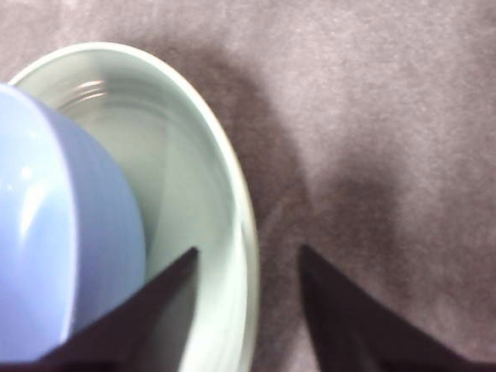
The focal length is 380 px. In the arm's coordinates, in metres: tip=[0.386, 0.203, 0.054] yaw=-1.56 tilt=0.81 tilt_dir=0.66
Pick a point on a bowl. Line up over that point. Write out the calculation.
Bowl: pixel (56, 236)
Going straight down, the gripper lands at: (255, 259)
Gap right in the image ≈ -0.103 m
Gap up in the image ≈ 0.010 m
Image right, in the arm's axes = (cos(yaw), sin(yaw)) = (cos(-1.56), sin(-1.56)) = (0.011, -1.000)
Image up, in the arm's axes = (-sin(yaw), cos(yaw)) = (1.000, 0.011)
Move = gap right × image right + gap up × image up = -0.103 × (0.011, -1.000) + 0.010 × (1.000, 0.011) = (0.009, 0.103) m
Goal = tip + move = (0.386, 0.203) + (0.009, 0.103) = (0.395, 0.306) m
Length of the move = √(0.009² + 0.103²) = 0.103 m
Lined up already (within 0.02 m)? 0.103 ≥ 0.02, so no
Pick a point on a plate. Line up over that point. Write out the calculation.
Plate: pixel (122, 93)
Going straight down, the gripper lands at: (255, 259)
Gap right in the image ≈ -0.076 m
Gap up in the image ≈ 0.077 m
Image right, in the arm's axes = (cos(yaw), sin(yaw)) = (cos(-1.56), sin(-1.56)) = (0.011, -1.000)
Image up, in the arm's axes = (-sin(yaw), cos(yaw)) = (1.000, 0.011)
Move = gap right × image right + gap up × image up = -0.076 × (0.011, -1.000) + 0.077 × (1.000, 0.011) = (0.076, 0.077) m
Goal = tip + move = (0.386, 0.203) + (0.076, 0.077) = (0.462, 0.280) m
Length of the move = √(0.076² + 0.077²) = 0.108 m
Lined up already (within 0.02 m)? 0.108 ≥ 0.02, so no
